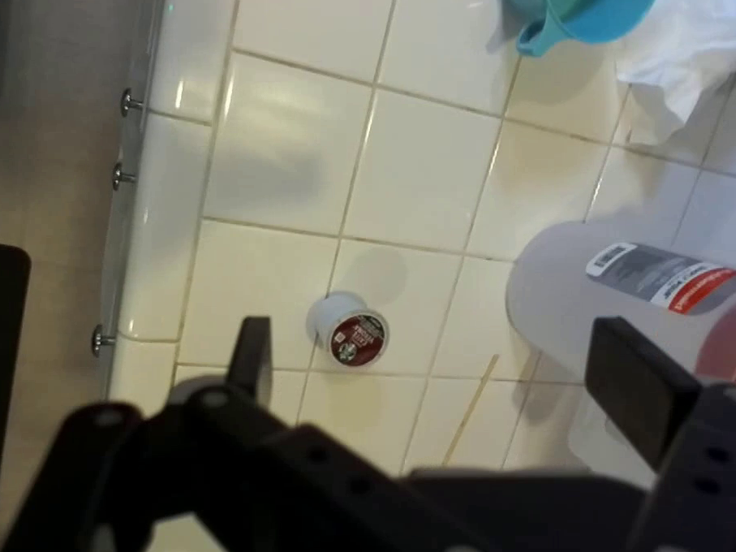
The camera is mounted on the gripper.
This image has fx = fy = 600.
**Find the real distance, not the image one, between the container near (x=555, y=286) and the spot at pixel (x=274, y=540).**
Approximately 408 mm.

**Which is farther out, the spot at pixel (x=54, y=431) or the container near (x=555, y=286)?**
The spot at pixel (x=54, y=431) is the more distant one.

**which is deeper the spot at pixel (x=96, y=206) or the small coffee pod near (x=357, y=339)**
the spot at pixel (x=96, y=206)

